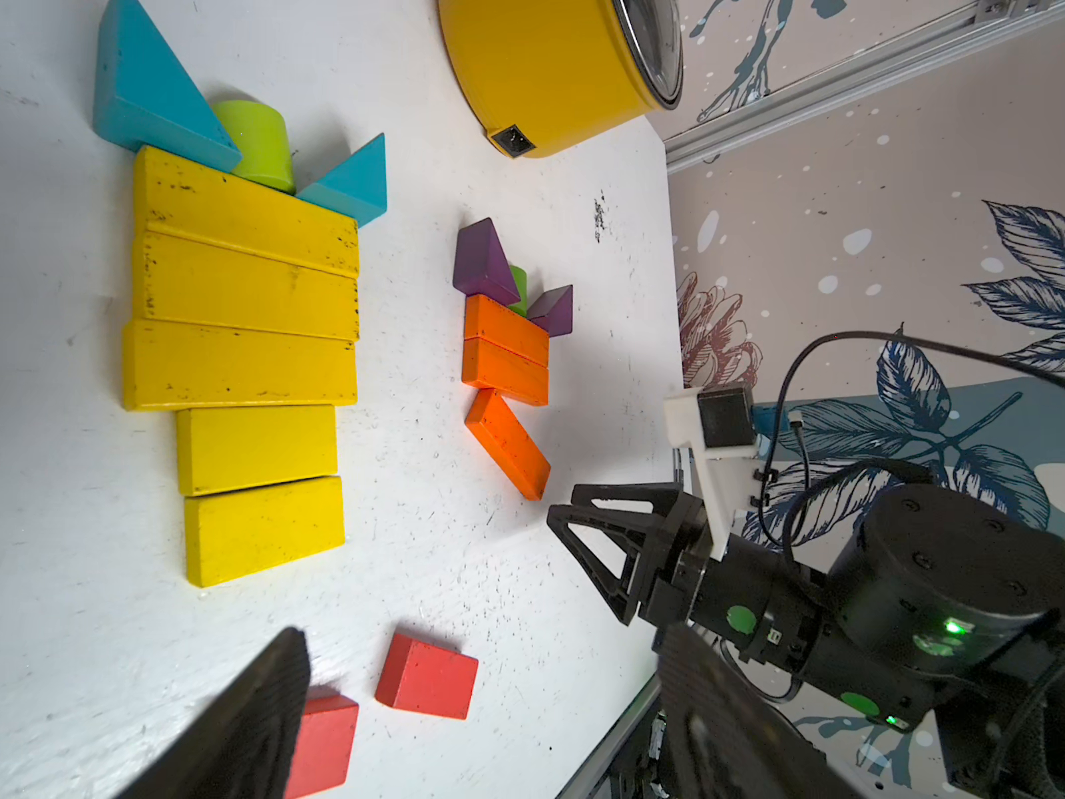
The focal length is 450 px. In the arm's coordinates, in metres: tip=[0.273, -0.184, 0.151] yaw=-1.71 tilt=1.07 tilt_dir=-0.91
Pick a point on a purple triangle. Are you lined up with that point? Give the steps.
Purple triangle: pixel (483, 273)
Going straight down, the gripper lands at: (229, 579)
Offset right in the image ≈ 0.129 m
Offset up in the image ≈ 0.158 m
Image right, in the arm's axes = (cos(yaw), sin(yaw)) = (cos(-1.71), sin(-1.71)) = (-0.139, -0.990)
Image up, in the arm's axes = (-sin(yaw), cos(yaw)) = (0.990, -0.139)
Move = offset right × image right + offset up × image up = 0.129 × (-0.139, -0.990) + 0.158 × (0.990, -0.139) = (0.138, -0.150) m
Target = tip + move = (0.273, -0.184) + (0.138, -0.150) = (0.411, -0.334) m
Length of the move = √(0.138² + (-0.150)²) = 0.204 m
Lined up (within 0.02 m)? 0.204 ≥ 0.02, so no
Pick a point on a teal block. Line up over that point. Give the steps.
Teal block: pixel (150, 106)
Going straight down, the gripper lands at: (229, 579)
Offset right in the image ≈ -0.050 m
Offset up in the image ≈ 0.147 m
Image right, in the arm's axes = (cos(yaw), sin(yaw)) = (cos(-1.71), sin(-1.71)) = (-0.139, -0.990)
Image up, in the arm's axes = (-sin(yaw), cos(yaw)) = (0.990, -0.139)
Move = offset right × image right + offset up × image up = -0.050 × (-0.139, -0.990) + 0.147 × (0.990, -0.139) = (0.152, 0.029) m
Target = tip + move = (0.273, -0.184) + (0.152, 0.029) = (0.425, -0.155) m
Length of the move = √(0.152² + 0.029²) = 0.155 m
Lined up already (within 0.02 m)? 0.155 ≥ 0.02, so no
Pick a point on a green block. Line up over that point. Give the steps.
Green block: pixel (253, 123)
Going straight down, the gripper lands at: (229, 579)
Offset right in the image ≈ -0.013 m, after correcting for the viewing angle (in raw pixels, the point is right of the landing spot)
Offset up in the image ≈ 0.173 m
Image right, in the arm's axes = (cos(yaw), sin(yaw)) = (cos(-1.71), sin(-1.71)) = (-0.139, -0.990)
Image up, in the arm's axes = (-sin(yaw), cos(yaw)) = (0.990, -0.139)
Move = offset right × image right + offset up × image up = -0.013 × (-0.139, -0.990) + 0.173 × (0.990, -0.139) = (0.173, -0.011) m
Target = tip + move = (0.273, -0.184) + (0.173, -0.011) = (0.446, -0.195) m
Length of the move = √(0.173² + (-0.011)²) = 0.173 m
Lined up already (within 0.02 m)? 0.173 ≥ 0.02, so no
